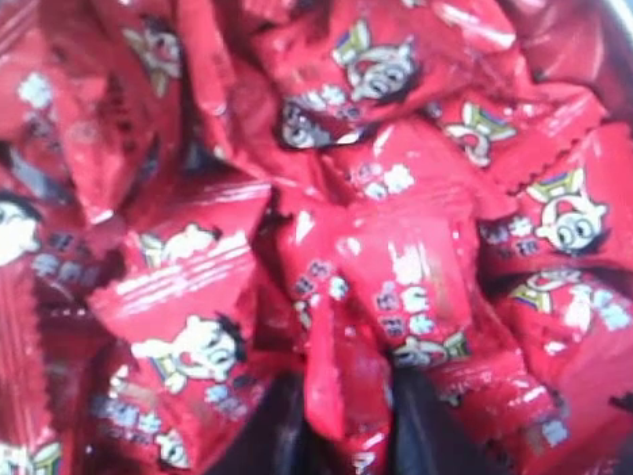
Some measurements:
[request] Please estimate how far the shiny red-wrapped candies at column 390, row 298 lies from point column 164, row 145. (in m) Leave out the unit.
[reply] 0.045
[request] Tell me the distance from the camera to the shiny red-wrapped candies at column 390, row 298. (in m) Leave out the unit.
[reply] 0.113
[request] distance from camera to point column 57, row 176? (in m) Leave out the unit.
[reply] 0.117
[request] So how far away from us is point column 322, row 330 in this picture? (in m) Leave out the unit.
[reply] 0.102
